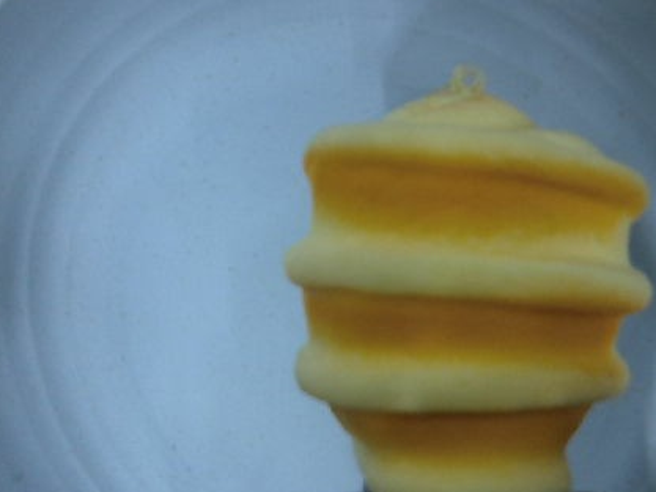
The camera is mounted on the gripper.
Query: Compute the left/right, up/down and forward/back components of the move to the plate at 125,264, in the hand frame. Write numbers in words.
Result: eighty millimetres to the left, forty millimetres up and twenty-six millimetres forward
Query: What is the current distance between the fingertips and the bread at 471,296? Write numbers in words.
Result: sixty-nine millimetres
